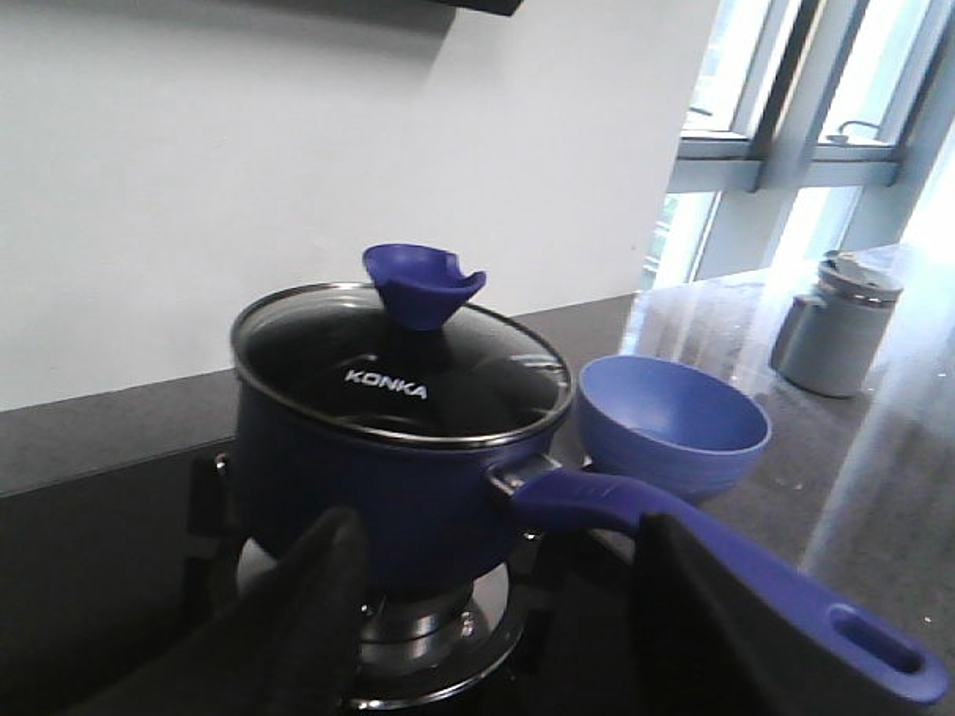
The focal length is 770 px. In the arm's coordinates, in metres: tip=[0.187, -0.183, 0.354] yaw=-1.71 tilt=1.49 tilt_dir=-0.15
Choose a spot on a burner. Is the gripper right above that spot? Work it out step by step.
Burner: at (428, 644)
Where the gripper would land: below the image
Gap right in the image ≈ 0.006 m
Gap up in the image ≈ 0.191 m
Image right, in the arm's axes = (cos(yaw), sin(yaw)) = (cos(-1.71), sin(-1.71)) = (-0.139, -0.990)
Image up, in the arm's axes = (-sin(yaw), cos(yaw)) = (0.990, -0.139)
Move = gap right × image right + gap up × image up = 0.006 × (-0.139, -0.990) + 0.191 × (0.990, -0.139) = (0.188, -0.032) m
Goal = tip + move = (0.187, -0.183) + (0.188, -0.032) = (0.375, -0.215) m
Length of the move = √(0.188² + (-0.032)²) = 0.191 m
Lined up (within 0.02 m)? 0.191 ≥ 0.02, so no
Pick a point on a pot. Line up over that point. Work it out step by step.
Pot: at (400, 403)
Where the gripper would land: below the image
Gap right in the image ≈ -0.025 m
Gap up in the image ≈ 0.192 m
Image right, in the arm's axes = (cos(yaw), sin(yaw)) = (cos(-1.71), sin(-1.71)) = (-0.139, -0.990)
Image up, in the arm's axes = (-sin(yaw), cos(yaw)) = (0.990, -0.139)
Move = gap right × image right + gap up × image up = -0.025 × (-0.139, -0.990) + 0.192 × (0.990, -0.139) = (0.194, -0.002) m
Goal = tip + move = (0.187, -0.183) + (0.194, -0.002) = (0.381, -0.185) m
Length of the move = √(0.194² + (-0.002)²) = 0.194 m
Already lined up (within 0.02 m)? 0.194 ≥ 0.02, so no
